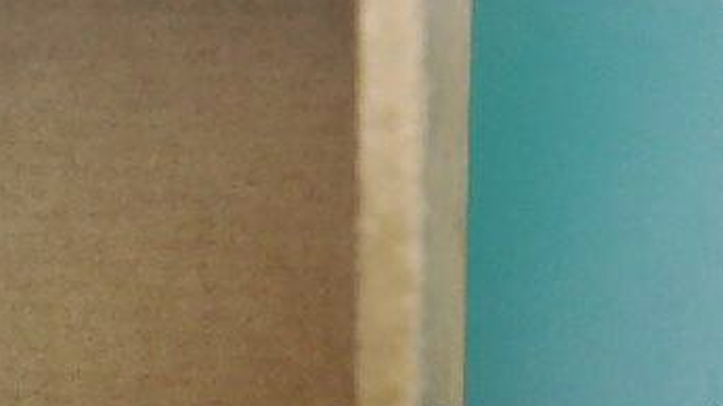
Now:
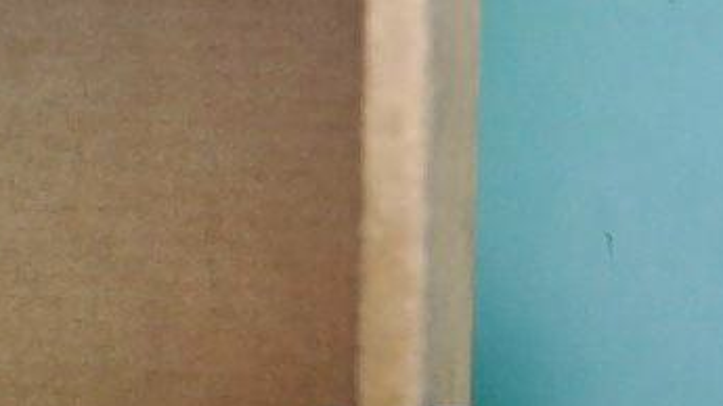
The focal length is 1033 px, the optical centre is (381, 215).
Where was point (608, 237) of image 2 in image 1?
[709, 405]
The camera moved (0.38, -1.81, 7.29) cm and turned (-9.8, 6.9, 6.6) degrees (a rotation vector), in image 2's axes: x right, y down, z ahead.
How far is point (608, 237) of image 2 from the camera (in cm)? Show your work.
Same point in image 1: (709, 405)
Lens distortion: small
Without the rotation = (709, 405) rotated by (9.8, -6.9, -6.6) degrees = (582, 193)
Shift in y = 193 - 237 = -44 px
Pixels from centre = 193 - 215 = -22 px
Depth = (focal length * move down - pixels from centre * move ahead) / shift = (1033 * (-1.81) - (-22) * 7.29) / (-44) = (-1869.73 - (-160.38)) / (-44) = -1709.35 / (-44) = 38.8 cm
